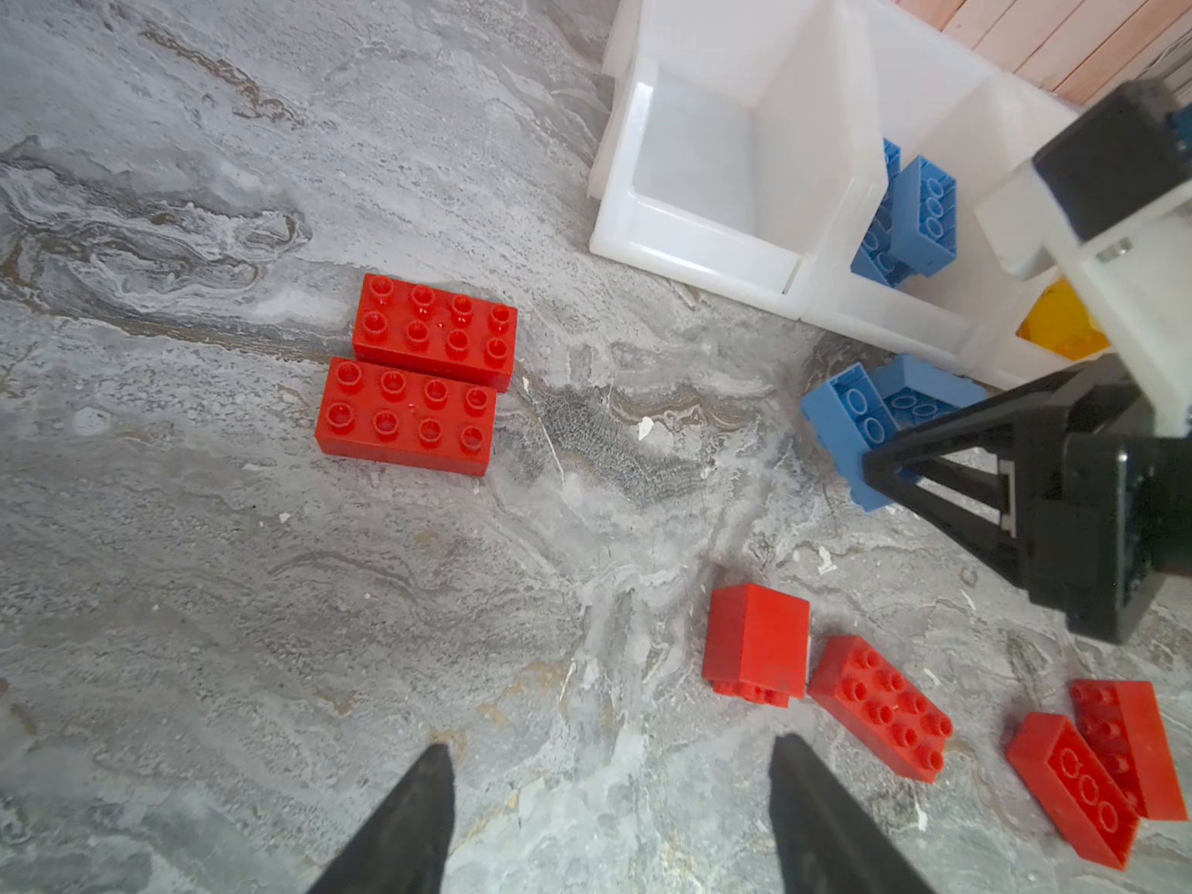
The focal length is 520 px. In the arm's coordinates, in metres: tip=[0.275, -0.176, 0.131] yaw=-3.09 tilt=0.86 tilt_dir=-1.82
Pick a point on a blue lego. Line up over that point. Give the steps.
Blue lego: at (926, 196)
Spot straight below the gripper: (505, 720)
Offset right in the picture ≈ 0.230 m
Offset up in the picture ≈ 0.271 m
Picture right, in the arm's axes = (cos(yaw), sin(yaw)) = (cos(-3.09), sin(-3.09)) = (-0.999, -0.052)
Picture up, in the arm's axes = (-sin(yaw), cos(yaw)) = (0.052, -0.999)
Move = offset right × picture right + offset up × picture up = 0.230 × (-0.999, -0.052) + 0.271 × (0.052, -0.999) = (-0.216, -0.283) m
Target = tip + move = (0.275, -0.176) + (-0.216, -0.283) = (0.059, -0.459) m
Length of the move = √((-0.216)² + (-0.283)²) = 0.356 m
Lined up before moving (within 0.02 m)? 0.356 ≥ 0.02, so no
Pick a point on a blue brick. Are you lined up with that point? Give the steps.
Blue brick: at (921, 391)
Spot straight below the gripper: (505, 720)
Offset right in the picture ≈ 0.217 m
Offset up in the picture ≈ 0.155 m
Picture right, in the arm's axes = (cos(yaw), sin(yaw)) = (cos(-3.09), sin(-3.09)) = (-0.999, -0.052)
Picture up, in the arm's axes = (-sin(yaw), cos(yaw)) = (0.052, -0.999)
Move = offset right × picture right + offset up × picture up = 0.217 × (-0.999, -0.052) + 0.155 × (0.052, -0.999) = (-0.209, -0.166) m
Target = tip + move = (0.275, -0.176) + (-0.209, -0.166) = (0.066, -0.342) m
Length of the move = √((-0.209)² + (-0.166)²) = 0.267 m
Lined up (within 0.02 m)? 0.267 ≥ 0.02, so no
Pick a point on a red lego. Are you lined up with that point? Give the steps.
Red lego: at (859, 687)
Spot straight below the gripper: (505, 720)
Offset right in the picture ≈ 0.160 m
Offset up in the picture ≈ 0.010 m
Picture right, in the arm's axes = (cos(yaw), sin(yaw)) = (cos(-3.09), sin(-3.09)) = (-0.999, -0.052)
Picture up, in the arm's axes = (-sin(yaw), cos(yaw)) = (0.052, -0.999)
Move = offset right × picture right + offset up × picture up = 0.160 × (-0.999, -0.052) + 0.010 × (0.052, -0.999) = (-0.159, -0.018) m
Target = tip + move = (0.275, -0.176) + (-0.159, -0.018) = (0.116, -0.194) m
Length of the move = √((-0.159)² + (-0.018)²) = 0.160 m
Lined up (within 0.02 m)? 0.160 ≥ 0.02, so no
